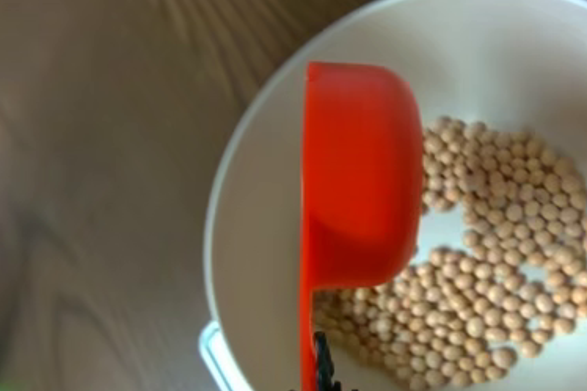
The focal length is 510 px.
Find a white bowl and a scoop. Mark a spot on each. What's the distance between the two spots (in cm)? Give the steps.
White bowl: pixel (517, 57), depth ≈ 17.9 cm
Scoop: pixel (363, 120), depth ≈ 11.1 cm
Offset across the image ≈ 7.5 cm
Depth offset = 17.9 − 11.1 = 6.8 cm
Straight-line distance = √(offset across the image² + depth offset²) = √(7.5² + 6.8²) = 10.1 cm
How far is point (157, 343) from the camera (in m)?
0.347
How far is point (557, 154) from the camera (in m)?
0.200
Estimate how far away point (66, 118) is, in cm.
44.2
